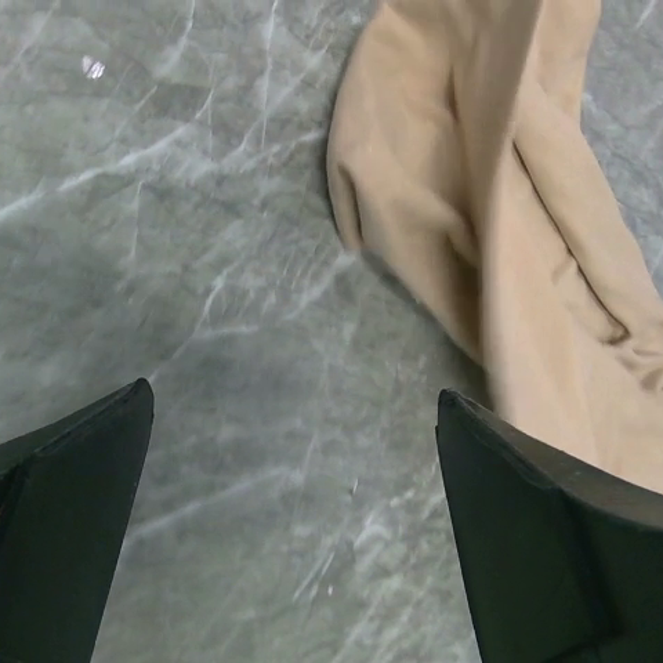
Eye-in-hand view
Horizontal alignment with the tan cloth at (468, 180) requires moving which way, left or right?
right
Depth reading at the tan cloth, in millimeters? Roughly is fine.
252 millimetres
